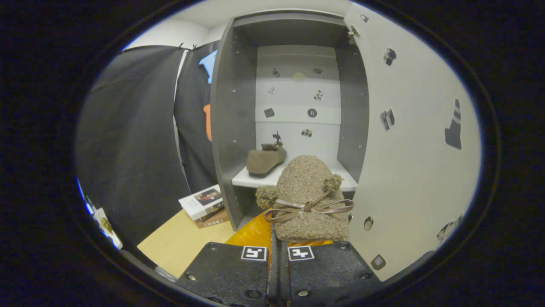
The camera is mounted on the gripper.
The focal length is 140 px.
The distance between the camera and the point at (192, 197) comes out to 55.1 cm.
The range from the camera to the white shelf at (255, 179) is 36.9 cm.
Measured from the camera, the point at (209, 195) is 57.8 cm away.
The camera sees the pale wood floor at (179, 243) at a depth of 35.8 cm.
Looking through the camera, the point at (303, 72) is about 45.3 cm away.
Of the point at (348, 71) and the point at (205, 233), the one sitting further away is the point at (205, 233).
Seen from the camera, the point at (253, 129) lies further off than the point at (236, 203) by about 13.5 cm.
